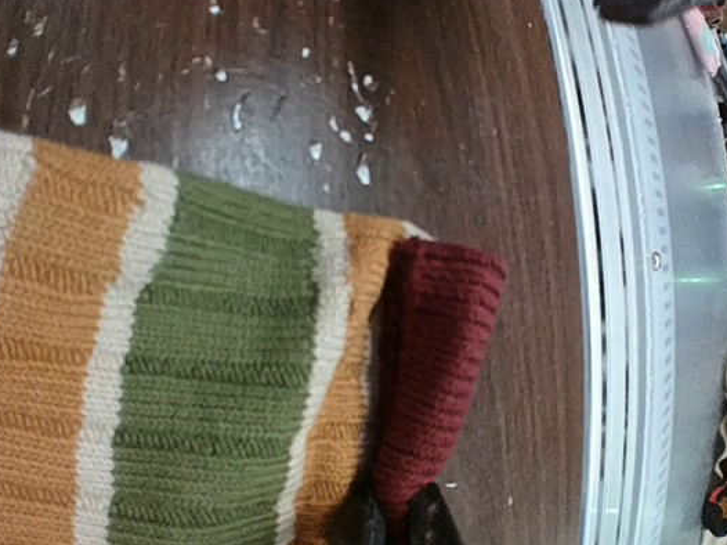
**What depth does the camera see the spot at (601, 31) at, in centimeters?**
approximately 20.4 centimeters

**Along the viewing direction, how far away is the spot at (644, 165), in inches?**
approximately 8.6 inches

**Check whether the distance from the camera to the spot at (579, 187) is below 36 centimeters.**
yes

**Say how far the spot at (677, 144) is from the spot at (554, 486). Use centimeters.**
approximately 27.6 centimeters

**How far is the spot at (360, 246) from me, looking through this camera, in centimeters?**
approximately 8.8 centimeters

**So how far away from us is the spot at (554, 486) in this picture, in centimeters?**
approximately 15.4 centimeters

